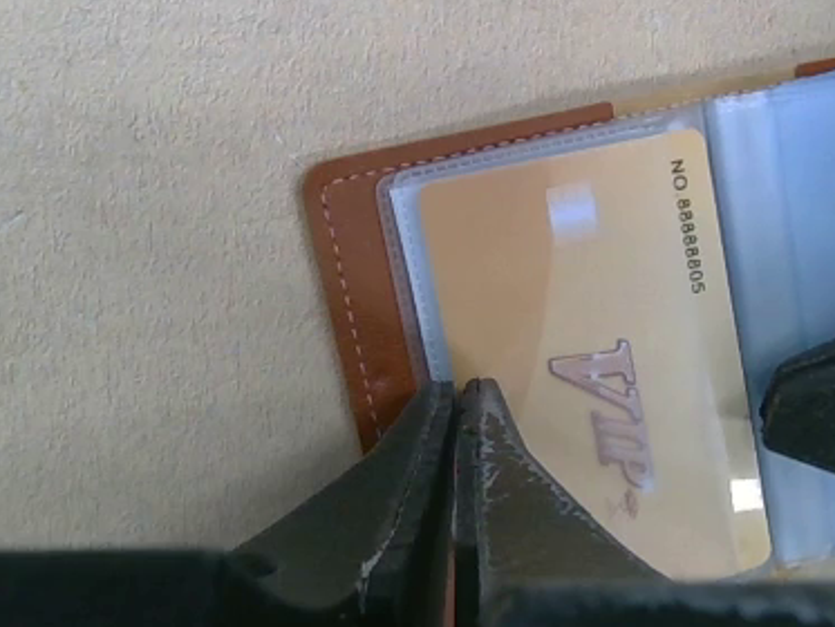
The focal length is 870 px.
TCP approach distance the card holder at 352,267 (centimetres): 1.5
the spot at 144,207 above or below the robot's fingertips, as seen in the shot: above
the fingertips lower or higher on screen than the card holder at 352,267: lower
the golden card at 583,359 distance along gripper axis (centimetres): 1.1
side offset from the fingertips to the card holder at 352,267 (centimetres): left: 1.7
